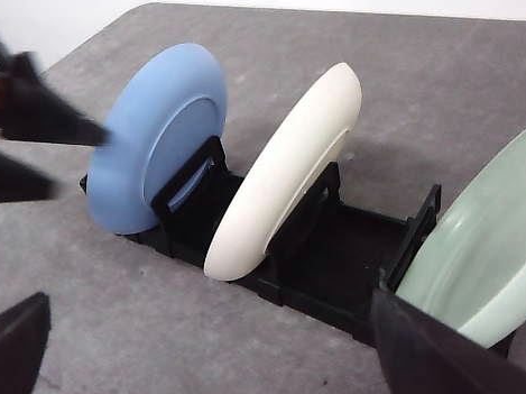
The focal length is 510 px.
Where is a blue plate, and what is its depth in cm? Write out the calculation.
Position in the image: (171, 108)
Edge pixels: (94, 220), (213, 56)
Size in the image = √((213 − 94)² + (220 − 56)²) = 203 px
Actual size ≈ 18.6 cm
Distance = focal length × actual size ÷ size in the image = 510 × 18.6 ÷ 203 = 46.7 cm
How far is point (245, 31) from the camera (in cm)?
85.0
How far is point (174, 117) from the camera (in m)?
0.443
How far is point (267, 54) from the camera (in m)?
0.772
